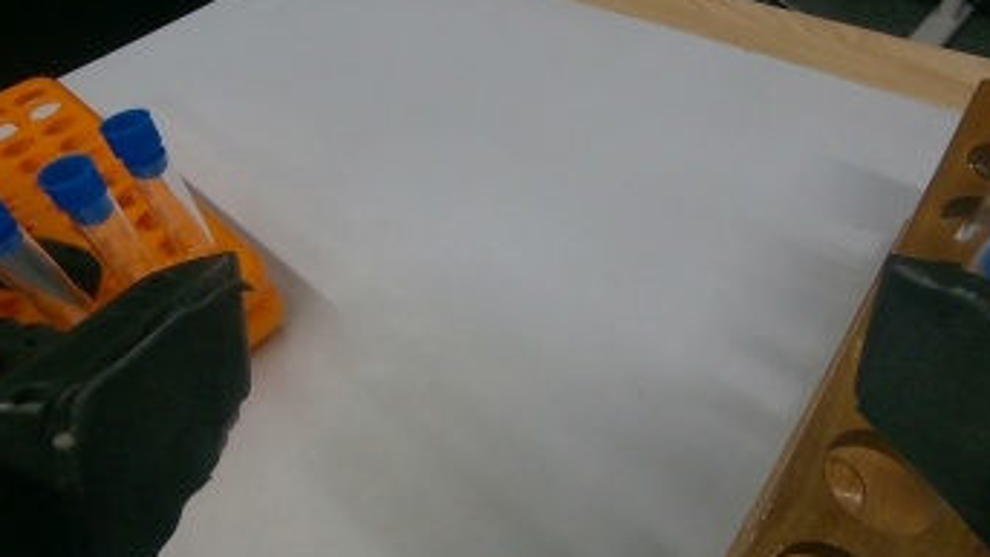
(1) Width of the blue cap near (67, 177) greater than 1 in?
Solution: no
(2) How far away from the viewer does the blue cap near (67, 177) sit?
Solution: 191 mm from the camera.
